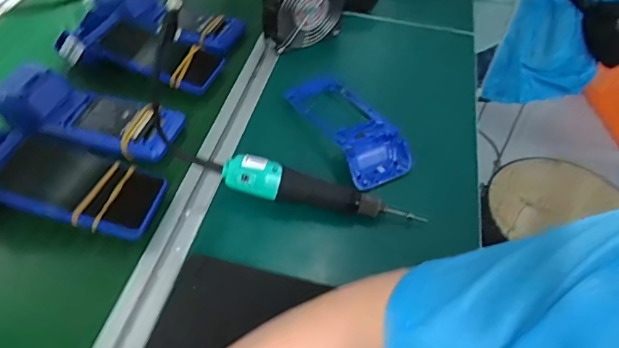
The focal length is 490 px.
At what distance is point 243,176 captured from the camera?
0.511 m

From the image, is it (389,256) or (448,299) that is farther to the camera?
(389,256)

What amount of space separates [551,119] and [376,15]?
95.8 cm

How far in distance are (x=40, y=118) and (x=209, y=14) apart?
0.972ft

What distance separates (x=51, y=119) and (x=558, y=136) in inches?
59.74

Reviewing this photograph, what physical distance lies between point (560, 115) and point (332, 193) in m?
1.256

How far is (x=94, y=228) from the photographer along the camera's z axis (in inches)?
19.12

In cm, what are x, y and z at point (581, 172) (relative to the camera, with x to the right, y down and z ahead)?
(51.9, -0.3, 93.2)

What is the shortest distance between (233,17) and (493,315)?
60.7 cm

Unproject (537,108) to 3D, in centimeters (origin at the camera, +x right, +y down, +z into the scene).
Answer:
(68.6, -19.7, 146.8)

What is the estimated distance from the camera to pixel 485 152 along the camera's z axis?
62.26 inches

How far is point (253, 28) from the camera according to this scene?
0.703 meters

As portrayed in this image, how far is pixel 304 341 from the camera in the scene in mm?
309

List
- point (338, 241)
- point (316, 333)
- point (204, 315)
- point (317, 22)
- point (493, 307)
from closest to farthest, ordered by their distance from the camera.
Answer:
point (493, 307)
point (316, 333)
point (204, 315)
point (338, 241)
point (317, 22)

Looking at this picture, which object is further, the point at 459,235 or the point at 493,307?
the point at 459,235

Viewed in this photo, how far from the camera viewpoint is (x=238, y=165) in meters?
0.516

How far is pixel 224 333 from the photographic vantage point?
1.478 ft

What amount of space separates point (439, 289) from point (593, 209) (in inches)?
29.33

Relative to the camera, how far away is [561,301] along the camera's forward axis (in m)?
0.225

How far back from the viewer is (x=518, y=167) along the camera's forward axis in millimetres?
932

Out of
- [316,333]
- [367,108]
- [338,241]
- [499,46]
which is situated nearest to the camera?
[316,333]

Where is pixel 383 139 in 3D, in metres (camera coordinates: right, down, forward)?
(0.089, -0.041, 0.588)

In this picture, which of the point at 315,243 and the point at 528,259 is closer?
the point at 528,259
